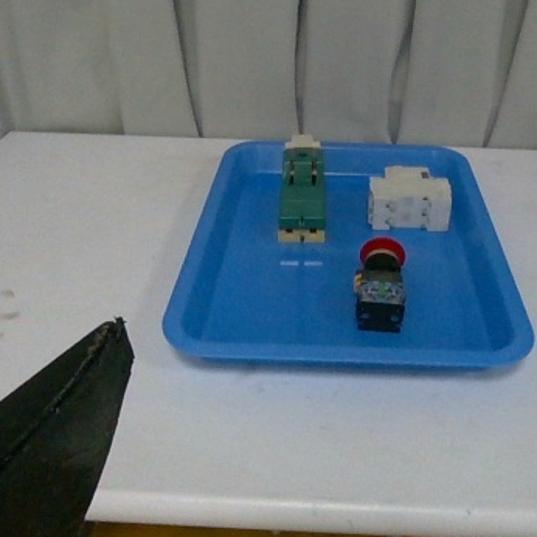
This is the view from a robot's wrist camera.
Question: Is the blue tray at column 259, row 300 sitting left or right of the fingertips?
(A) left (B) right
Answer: A

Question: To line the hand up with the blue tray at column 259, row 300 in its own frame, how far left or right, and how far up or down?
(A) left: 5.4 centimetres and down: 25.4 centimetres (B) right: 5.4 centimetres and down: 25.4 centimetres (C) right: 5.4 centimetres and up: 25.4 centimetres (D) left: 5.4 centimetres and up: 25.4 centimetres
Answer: A

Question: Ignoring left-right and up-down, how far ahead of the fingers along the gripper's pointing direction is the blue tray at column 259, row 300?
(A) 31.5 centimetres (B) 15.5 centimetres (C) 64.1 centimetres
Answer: A

